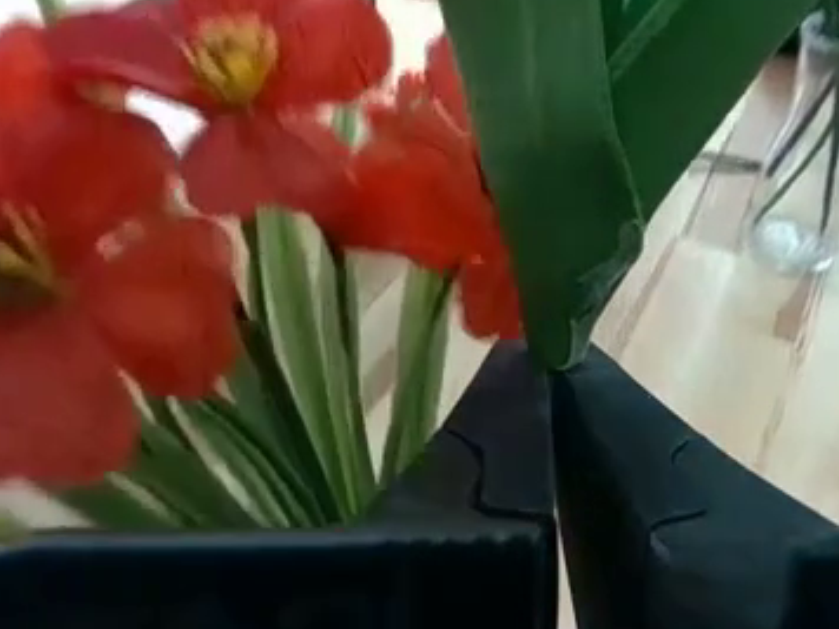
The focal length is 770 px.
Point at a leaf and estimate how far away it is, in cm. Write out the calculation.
Location: (545, 3)
Opposite edges: (467, 92), (604, 56)
Apparent size = sqrt((604 - 467)^2 + (92 - 56)^2) = 142 px
Real size: about 1.6 cm
Depth = focal length * real size / apparent size = 770 * 1.6 / 142 = 8.7 cm
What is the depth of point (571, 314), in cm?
9.7
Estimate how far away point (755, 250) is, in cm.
47.6
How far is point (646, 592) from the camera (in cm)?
6.0
